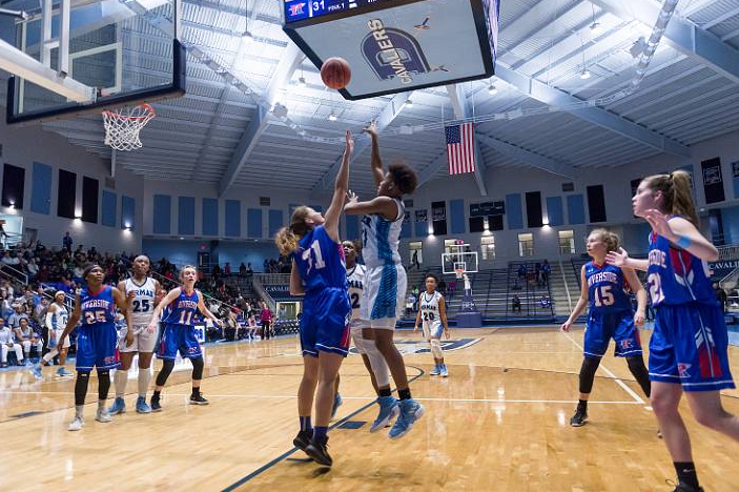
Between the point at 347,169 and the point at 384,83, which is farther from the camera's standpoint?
the point at 384,83

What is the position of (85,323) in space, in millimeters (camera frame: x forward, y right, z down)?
(5401, -2981, 812)

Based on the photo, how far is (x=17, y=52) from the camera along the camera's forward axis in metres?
6.76

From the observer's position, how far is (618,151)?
27489 mm

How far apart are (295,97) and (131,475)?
18033 mm

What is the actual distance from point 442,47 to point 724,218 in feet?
82.7

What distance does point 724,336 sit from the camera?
100 inches

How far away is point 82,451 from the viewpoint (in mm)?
4268

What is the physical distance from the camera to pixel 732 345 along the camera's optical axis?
12.3 meters

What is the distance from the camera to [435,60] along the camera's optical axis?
9468 millimetres

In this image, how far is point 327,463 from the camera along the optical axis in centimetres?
339

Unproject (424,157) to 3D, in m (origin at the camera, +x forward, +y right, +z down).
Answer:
(28.55, 3.04, -4.94)

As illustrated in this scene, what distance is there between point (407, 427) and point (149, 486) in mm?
1733

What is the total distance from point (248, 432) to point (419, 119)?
19.7m

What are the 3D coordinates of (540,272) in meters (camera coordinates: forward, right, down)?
(28.79, 9.62, 1.50)

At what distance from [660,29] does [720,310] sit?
1392 centimetres

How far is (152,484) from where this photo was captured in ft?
11.0

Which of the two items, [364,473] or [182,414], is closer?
[364,473]

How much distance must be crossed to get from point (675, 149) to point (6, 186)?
3040 centimetres

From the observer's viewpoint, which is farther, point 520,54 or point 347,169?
point 520,54

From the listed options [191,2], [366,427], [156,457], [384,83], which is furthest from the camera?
[191,2]

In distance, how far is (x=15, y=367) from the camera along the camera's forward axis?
11798 millimetres

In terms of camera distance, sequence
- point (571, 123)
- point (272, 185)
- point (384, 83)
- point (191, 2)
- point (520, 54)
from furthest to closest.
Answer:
point (272, 185) > point (571, 123) > point (520, 54) > point (191, 2) > point (384, 83)
